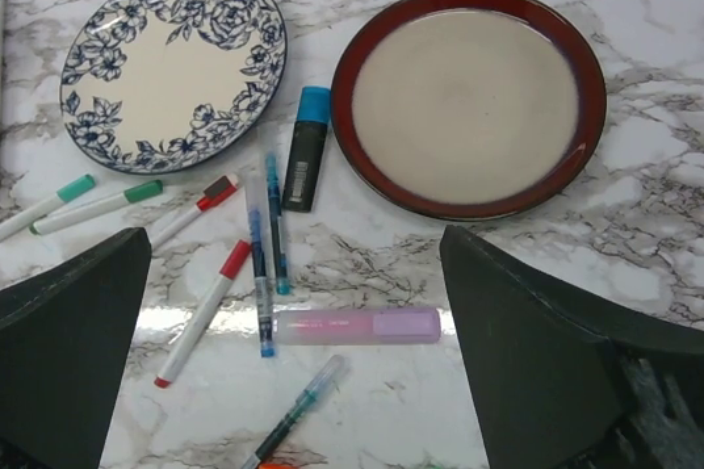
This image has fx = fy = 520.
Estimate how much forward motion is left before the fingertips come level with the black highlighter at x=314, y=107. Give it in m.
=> 0.233
